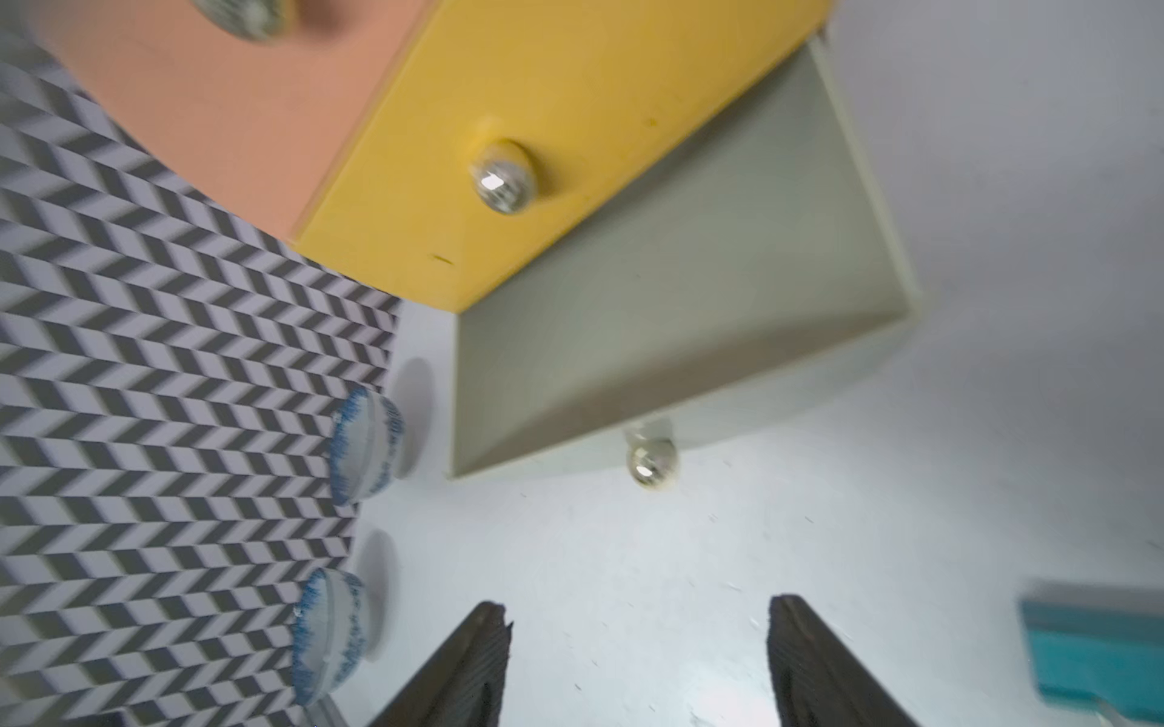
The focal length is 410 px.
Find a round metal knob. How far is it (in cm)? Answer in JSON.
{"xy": [503, 170], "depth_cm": 13.3}
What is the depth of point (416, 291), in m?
0.214
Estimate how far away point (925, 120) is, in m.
0.181
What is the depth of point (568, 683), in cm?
24.6
